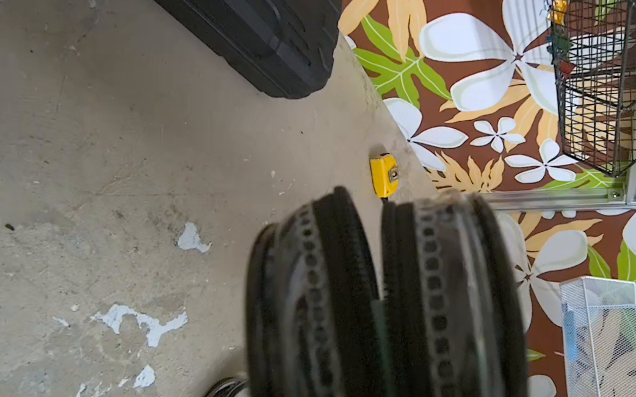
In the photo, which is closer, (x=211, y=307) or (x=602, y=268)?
(x=211, y=307)

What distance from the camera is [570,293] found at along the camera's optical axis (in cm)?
59.1

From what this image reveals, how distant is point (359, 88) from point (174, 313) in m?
0.381

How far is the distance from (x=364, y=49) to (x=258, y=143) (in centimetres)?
26.7

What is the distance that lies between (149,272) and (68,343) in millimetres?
61

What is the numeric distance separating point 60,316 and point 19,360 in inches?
1.06

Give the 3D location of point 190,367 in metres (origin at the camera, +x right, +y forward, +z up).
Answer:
(-0.096, 0.355, -0.126)

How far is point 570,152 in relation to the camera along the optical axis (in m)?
0.452

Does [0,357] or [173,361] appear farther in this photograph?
[173,361]

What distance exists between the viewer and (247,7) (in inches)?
12.84

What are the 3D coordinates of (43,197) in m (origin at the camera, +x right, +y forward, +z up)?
(-0.155, 0.281, 0.000)

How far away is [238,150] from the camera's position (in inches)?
15.94

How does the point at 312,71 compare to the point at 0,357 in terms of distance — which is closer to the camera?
the point at 0,357

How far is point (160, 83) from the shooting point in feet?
1.131

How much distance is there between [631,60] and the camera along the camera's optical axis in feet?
1.465

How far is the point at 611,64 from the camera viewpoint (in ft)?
1.506

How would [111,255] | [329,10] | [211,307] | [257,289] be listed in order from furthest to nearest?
[329,10] > [211,307] > [111,255] > [257,289]

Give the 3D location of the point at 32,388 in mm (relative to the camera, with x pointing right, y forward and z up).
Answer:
(-157, 273, -101)

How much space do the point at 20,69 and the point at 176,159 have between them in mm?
104

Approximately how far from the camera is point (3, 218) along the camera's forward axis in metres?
0.266

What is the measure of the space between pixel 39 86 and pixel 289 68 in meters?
0.170

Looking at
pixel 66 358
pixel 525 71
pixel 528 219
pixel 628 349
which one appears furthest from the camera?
pixel 528 219

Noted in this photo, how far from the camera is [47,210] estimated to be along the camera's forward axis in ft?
0.927
